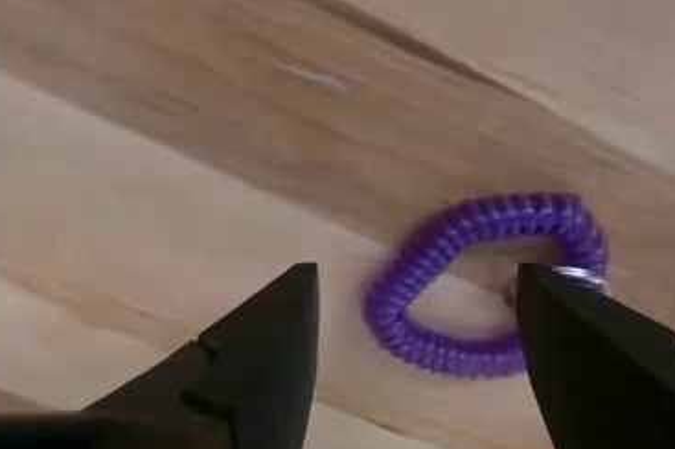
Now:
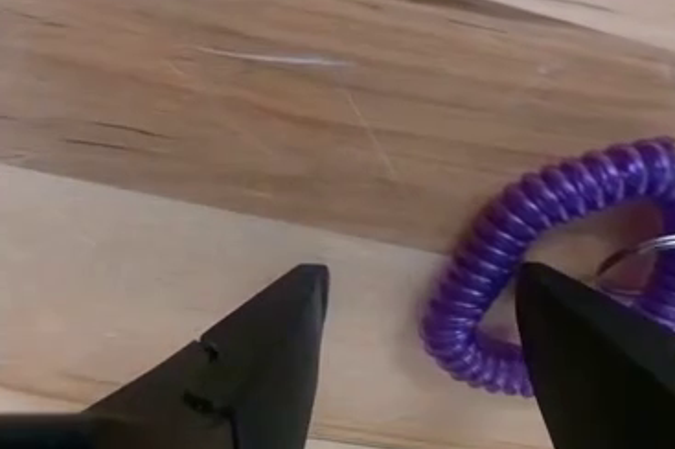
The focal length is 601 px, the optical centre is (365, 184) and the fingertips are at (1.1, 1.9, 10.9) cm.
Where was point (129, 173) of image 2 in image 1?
[169, 133]
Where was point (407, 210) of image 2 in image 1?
[369, 207]
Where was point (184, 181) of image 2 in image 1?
[208, 148]
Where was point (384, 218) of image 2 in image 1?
[351, 209]
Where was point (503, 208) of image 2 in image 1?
[444, 221]
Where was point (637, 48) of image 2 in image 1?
[566, 124]
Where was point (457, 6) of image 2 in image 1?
[440, 63]
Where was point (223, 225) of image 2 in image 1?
[229, 189]
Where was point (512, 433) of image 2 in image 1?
[414, 404]
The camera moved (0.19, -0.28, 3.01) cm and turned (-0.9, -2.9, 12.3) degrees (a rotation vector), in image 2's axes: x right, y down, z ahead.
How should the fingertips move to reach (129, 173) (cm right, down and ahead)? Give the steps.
Match in image 1: (169, 133)
Lens distortion: small
With the camera's turn undone = (169, 133) rotated by (0.9, 2.9, -12.3) degrees = (195, 164)
Parallax in x = 195 - 129 = 66 px
Pixels from centre = 195 - 365 = -170 px
Depth = (focal length × move right - pixels from centre × move ahead) / parallax = (601 × 0.19 - (-170) × 3.01) / 66 = (114.19 - (-511.7)) / 66 = 625.89 / 66 = 9.5 cm
Right of the camera = (x - centre x) × depth / focal length = (129 - 365) × 9.5 / 601 = -3.7 cm
Down from the camera = (y - centre y) × depth / focal length = (173 - 184) × 9.5 / 601 = -0.2 cm
Offset = (right, down, depth) - fingertips = (-3.7, -0.2, 9.5) - (1.1, 1.9, 10.9) = (-4.8, -2.1, -1.4) cm
Between the fingers? no
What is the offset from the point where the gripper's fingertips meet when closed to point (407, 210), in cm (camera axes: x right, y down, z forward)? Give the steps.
Match in image 1: (369, 207)
Lens distortion: small
With the camera's turn undone = (369, 207) rotated by (0.9, 2.9, -12.3) degrees = (403, 193)
Parallax in y = 193 - 210 = -17 px
Pixels from centre = 193 - 184 = 9 px
Depth = (focal length × move down - pixels from centre × move ahead) / parallax = (601 × (-0.28) - 9 × 3.01) / (-17) = (-168.28 - 27.09) / (-17) = -195.37 / (-17) = 11.5 cm
Right of the camera = (x - centre x) × depth / focal length = (407 - 365) × 11.5 / 601 = 0.8 cm
Down from the camera = (y - centre y) × depth / focal length = (210 - 184) × 11.5 / 601 = 0.5 cm
Offset = (right, down, depth) - fingertips = (0.8, 0.5, 11.5) - (1.1, 1.9, 10.9) = (-0.3, -1.4, 0.6) cm
Between the fingers? maybe
